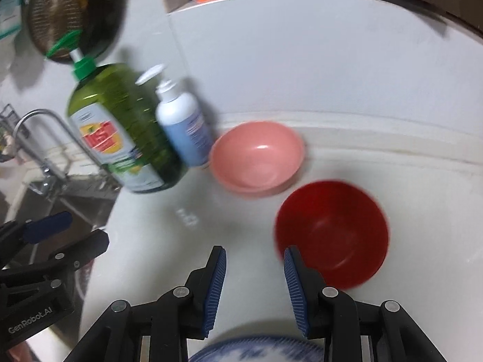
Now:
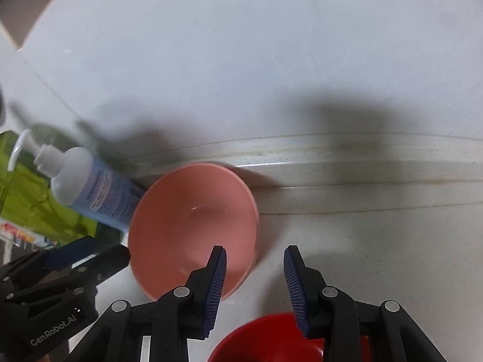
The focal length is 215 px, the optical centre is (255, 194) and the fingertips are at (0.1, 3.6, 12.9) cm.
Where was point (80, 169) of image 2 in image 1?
[190, 104]
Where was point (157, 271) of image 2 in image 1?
[228, 181]
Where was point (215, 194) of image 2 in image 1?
[273, 141]
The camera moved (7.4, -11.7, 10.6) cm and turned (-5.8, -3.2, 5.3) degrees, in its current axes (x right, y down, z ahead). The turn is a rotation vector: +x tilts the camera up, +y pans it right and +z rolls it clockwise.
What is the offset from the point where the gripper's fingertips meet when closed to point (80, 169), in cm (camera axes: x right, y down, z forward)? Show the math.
Same point in image 1: (190, 104)
Lens distortion: too large to triangulate
Estimated depth ≈ 14.4 cm
Right of the camera ≈ -15.7 cm
Down from the camera ≈ -2.2 cm
From the fingertips = (right, down, depth) - fingertips = (-15.7, -2.2, 14.4) - (0.1, 3.6, 12.9) = (-15.8, -5.8, 1.5) cm
Between the fingers? no
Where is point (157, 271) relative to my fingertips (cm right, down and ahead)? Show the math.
Same point in image 1: (228, 181)
Lens distortion: too large to triangulate
Estimated depth ≈ 18.4 cm
Right of the camera ≈ -9.5 cm
Down from the camera ≈ 7.6 cm
From the fingertips = (right, down, depth) - fingertips = (-9.5, 7.6, 18.4) - (0.1, 3.6, 12.9) = (-9.6, 4.0, 5.5) cm
Between the fingers? no
